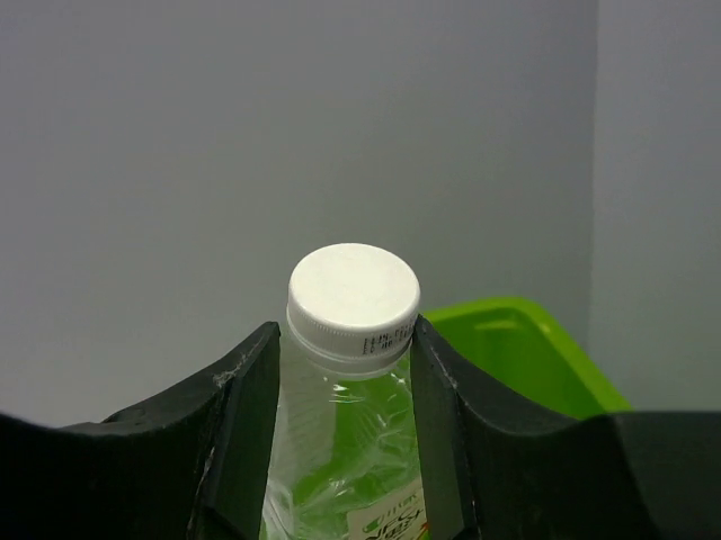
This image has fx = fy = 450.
Tell me if the white cap at x=354, y=295 would slide into a 0.02 m opening without touching the sides.
Answer: no
From the camera, how far is the white cap at x=354, y=295?
Answer: 0.134 m
